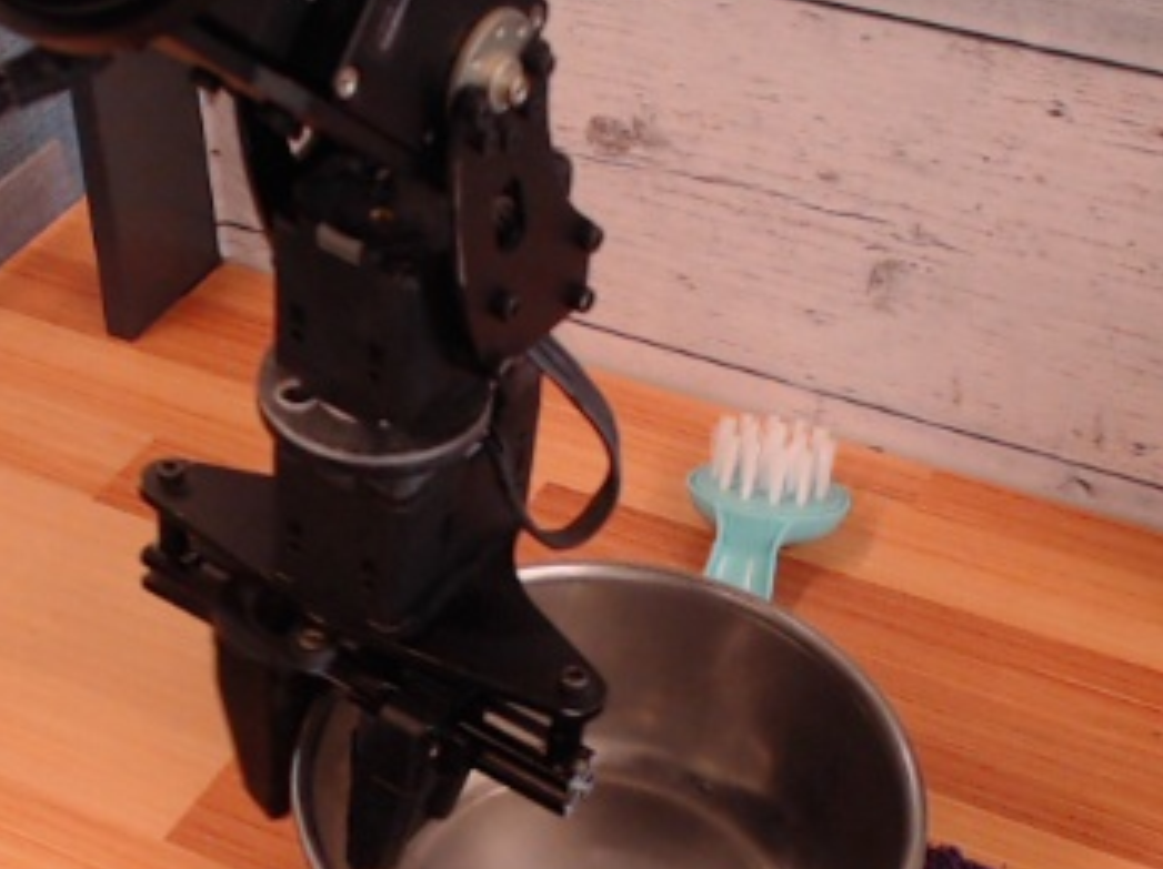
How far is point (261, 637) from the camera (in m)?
0.390
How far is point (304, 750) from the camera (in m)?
0.424
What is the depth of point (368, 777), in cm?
39.0
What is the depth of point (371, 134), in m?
0.277
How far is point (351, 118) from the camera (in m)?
0.271
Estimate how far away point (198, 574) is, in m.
0.401
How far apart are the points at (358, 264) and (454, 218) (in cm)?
2.3
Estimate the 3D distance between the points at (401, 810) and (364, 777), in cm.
1.0
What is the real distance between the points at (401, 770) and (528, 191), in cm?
11.7
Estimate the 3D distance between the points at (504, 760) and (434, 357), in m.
0.083
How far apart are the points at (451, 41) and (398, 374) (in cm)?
6.1
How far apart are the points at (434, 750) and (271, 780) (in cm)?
5.1
